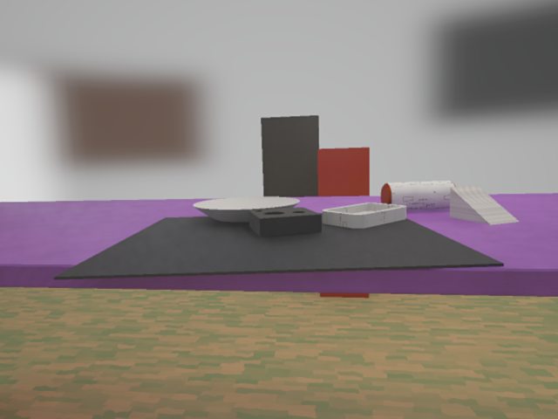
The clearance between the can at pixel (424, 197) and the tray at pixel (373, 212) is 3.8 centimetres.
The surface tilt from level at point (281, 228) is 90°.
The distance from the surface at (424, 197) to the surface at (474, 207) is 11.4 centimetres.
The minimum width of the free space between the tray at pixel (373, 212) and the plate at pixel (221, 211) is 5.8 centimetres.
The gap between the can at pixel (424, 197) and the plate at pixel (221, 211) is 16.6 centimetres.
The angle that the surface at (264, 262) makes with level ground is 0°.
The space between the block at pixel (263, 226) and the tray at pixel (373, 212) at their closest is 2.7 centimetres.
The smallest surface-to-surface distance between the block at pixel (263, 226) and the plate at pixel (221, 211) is 0.5 centimetres.
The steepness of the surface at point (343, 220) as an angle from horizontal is 90°.
